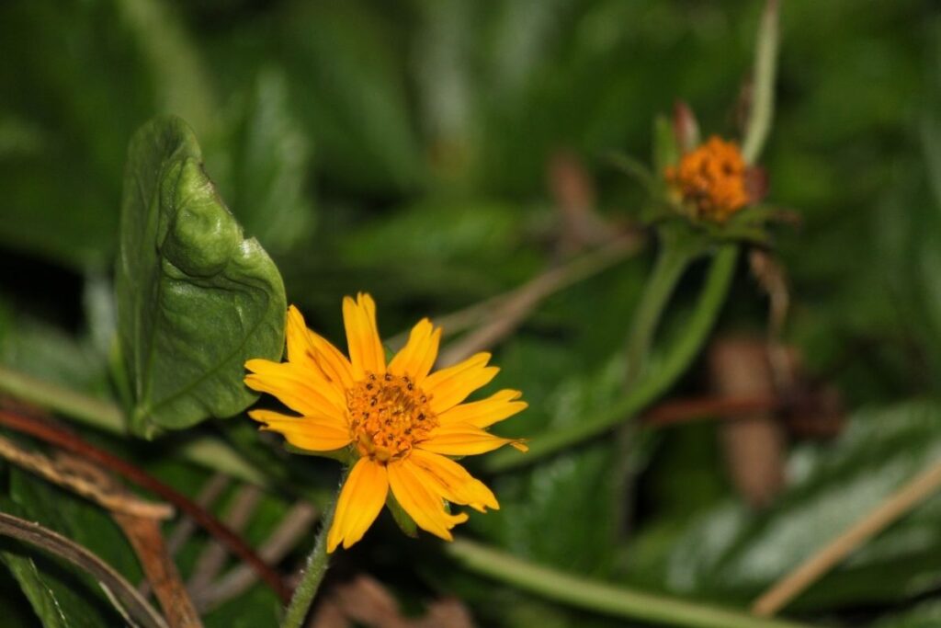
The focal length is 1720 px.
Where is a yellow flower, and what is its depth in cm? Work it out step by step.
Pixel: (386, 419)
Opposite edges: (248, 360), (497, 504)
Size in the image = √((497 - 248)² + (504 - 360)²) = 288 px
Physical size ≈ 2.5 cm
Distance = focal length × physical size / size in the image = 1720 × 2.5 / 288 = 14.9 cm
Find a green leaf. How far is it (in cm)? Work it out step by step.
Pixel: (189, 289)
Opposite edges: (166, 117), (203, 419)
Size in the image = √((203 - 166)² + (419 - 117)²) = 304 px
Physical size ≈ 2.8 cm
Distance = focal length × physical size / size in the image = 1720 × 2.8 / 304 = 15.8 cm
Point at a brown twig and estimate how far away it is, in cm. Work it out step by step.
Pixel: (527, 300)
Opposite edges: (438, 359), (640, 235)
Size in the image = √((640 - 438)² + (359 - 235)²) = 237 px
Physical size ≈ 2.9 cm
Distance = focal length × physical size / size in the image = 1720 × 2.9 / 237 = 21.0 cm
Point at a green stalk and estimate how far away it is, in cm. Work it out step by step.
Pixel: (645, 383)
Opposite edges: (492, 472), (738, 251)
Size in the image = √((738 - 492)² + (472 - 251)²) = 331 px
Physical size ≈ 3.5 cm
Distance = focal length × physical size / size in the image = 1720 × 3.5 / 331 = 18.2 cm
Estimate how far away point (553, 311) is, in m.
0.213
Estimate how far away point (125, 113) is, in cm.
22.8
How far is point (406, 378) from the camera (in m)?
0.157
